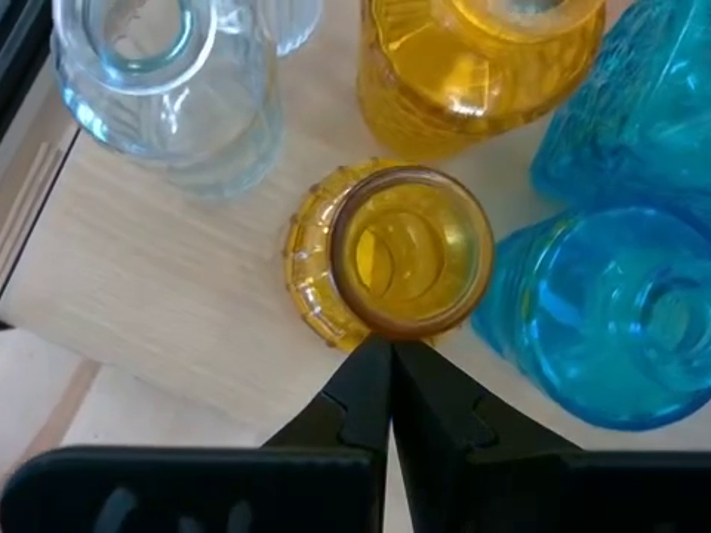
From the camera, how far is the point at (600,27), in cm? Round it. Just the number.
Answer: 14
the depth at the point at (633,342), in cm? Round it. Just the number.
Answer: 12
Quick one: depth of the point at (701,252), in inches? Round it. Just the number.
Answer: 5
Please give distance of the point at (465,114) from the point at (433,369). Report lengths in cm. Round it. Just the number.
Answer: 9
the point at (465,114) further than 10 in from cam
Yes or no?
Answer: No
